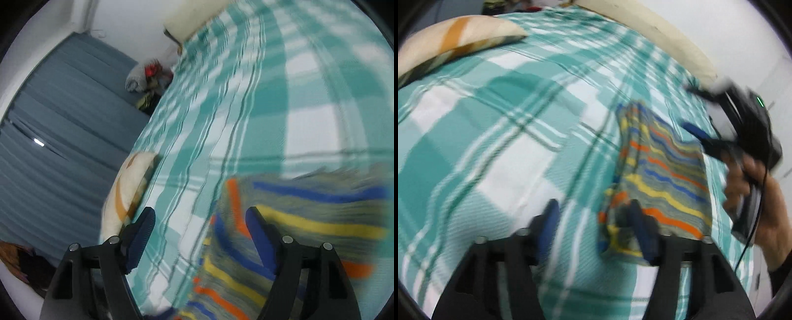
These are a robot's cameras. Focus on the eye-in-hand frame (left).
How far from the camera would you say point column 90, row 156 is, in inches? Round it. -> 53 inches
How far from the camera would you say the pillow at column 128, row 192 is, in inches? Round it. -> 17 inches
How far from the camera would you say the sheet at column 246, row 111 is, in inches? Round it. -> 11 inches
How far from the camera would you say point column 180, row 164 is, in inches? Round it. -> 14 inches
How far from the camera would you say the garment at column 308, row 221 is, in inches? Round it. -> 4 inches
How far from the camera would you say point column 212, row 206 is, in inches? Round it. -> 9 inches
